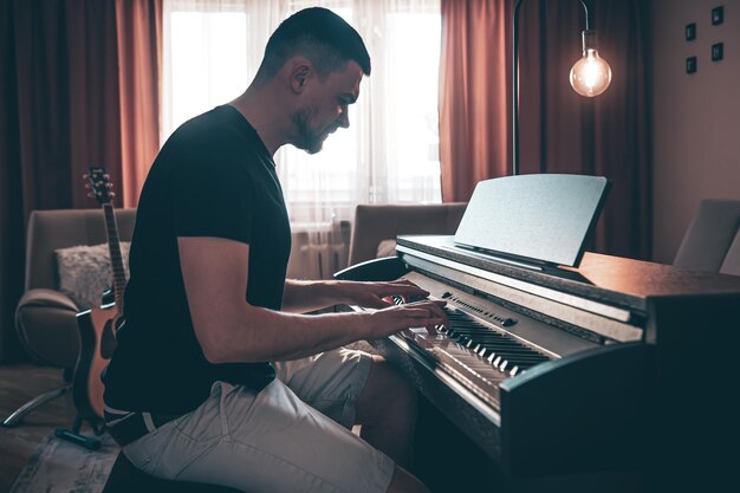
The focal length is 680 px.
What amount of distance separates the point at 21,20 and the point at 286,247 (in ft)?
11.8

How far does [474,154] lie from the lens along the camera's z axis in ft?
14.6

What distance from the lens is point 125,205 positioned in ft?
14.1

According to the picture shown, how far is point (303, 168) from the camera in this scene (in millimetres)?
4375

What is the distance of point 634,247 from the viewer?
180 inches

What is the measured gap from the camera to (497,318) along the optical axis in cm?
146

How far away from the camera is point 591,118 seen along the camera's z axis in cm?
452

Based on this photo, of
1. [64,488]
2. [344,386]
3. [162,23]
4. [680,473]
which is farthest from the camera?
[162,23]

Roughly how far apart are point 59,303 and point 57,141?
4.68 ft

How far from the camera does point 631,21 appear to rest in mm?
4465

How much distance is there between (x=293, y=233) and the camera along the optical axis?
4.41m

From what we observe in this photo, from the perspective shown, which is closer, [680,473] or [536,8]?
[680,473]

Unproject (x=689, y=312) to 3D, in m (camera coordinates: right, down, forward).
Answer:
(0.45, 0.09, 0.97)

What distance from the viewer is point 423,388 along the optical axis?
1310 mm

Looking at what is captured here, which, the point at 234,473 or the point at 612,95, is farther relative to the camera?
the point at 612,95

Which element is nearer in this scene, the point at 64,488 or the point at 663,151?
the point at 64,488

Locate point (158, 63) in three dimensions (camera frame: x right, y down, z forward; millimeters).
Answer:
(-1313, -1140, 4246)

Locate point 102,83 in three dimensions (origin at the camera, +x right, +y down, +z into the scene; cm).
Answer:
(-166, -101, 424)

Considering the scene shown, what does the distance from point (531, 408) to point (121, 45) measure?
13.1 feet

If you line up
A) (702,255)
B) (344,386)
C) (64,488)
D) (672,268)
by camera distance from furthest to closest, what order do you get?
(702,255) → (64,488) → (344,386) → (672,268)

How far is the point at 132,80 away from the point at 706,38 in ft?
11.3

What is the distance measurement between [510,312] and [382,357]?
0.43m

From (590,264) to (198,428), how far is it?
857 mm
